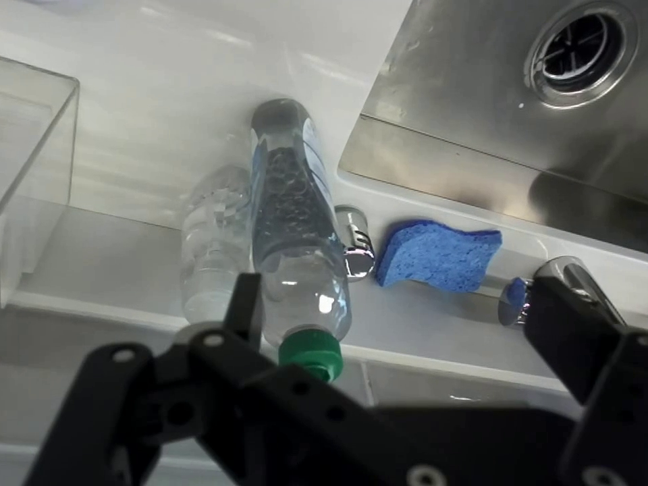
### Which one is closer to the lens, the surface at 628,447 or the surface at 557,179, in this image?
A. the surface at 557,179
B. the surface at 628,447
B

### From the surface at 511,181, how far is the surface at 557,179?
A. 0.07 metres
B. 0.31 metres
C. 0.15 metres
A

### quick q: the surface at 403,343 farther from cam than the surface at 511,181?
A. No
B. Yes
A

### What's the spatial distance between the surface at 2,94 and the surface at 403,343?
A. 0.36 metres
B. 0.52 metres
A

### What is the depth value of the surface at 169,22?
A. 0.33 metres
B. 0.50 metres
A

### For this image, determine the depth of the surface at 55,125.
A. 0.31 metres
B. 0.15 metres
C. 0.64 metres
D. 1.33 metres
A

